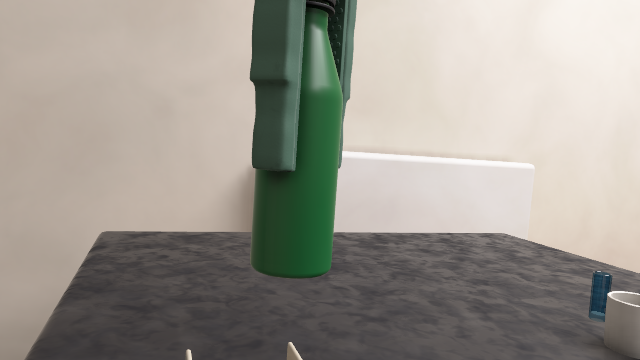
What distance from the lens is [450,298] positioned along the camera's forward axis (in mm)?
661

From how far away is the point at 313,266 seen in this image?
0.215 m

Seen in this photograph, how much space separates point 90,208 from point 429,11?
3.970ft

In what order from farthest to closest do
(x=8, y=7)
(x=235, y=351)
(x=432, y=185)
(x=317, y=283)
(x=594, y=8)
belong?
(x=594, y=8), (x=432, y=185), (x=8, y=7), (x=317, y=283), (x=235, y=351)

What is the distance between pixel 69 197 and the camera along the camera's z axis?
1266 millimetres

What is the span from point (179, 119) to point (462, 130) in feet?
3.116

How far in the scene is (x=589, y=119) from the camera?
1.822 metres

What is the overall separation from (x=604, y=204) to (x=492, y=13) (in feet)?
2.977

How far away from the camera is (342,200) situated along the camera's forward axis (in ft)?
4.603

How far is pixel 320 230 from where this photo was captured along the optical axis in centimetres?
21.5

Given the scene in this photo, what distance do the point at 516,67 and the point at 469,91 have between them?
21.6cm

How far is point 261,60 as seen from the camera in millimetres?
195

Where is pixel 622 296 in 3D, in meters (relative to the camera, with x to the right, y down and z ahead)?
(0.354, 0.136, 0.549)

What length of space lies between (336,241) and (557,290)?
427mm

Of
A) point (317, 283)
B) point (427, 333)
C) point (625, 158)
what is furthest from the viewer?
point (625, 158)

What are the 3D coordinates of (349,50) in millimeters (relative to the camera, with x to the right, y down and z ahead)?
(15, -67, 243)

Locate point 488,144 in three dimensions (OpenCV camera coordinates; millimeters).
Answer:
(605, -127, 1683)

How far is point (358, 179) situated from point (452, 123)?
0.449 metres

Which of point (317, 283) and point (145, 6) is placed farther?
point (145, 6)

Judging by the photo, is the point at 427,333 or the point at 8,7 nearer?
the point at 427,333

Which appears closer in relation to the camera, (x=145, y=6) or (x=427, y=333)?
(x=427, y=333)

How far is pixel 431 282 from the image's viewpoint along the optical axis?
73.5 cm

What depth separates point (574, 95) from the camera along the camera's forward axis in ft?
5.861
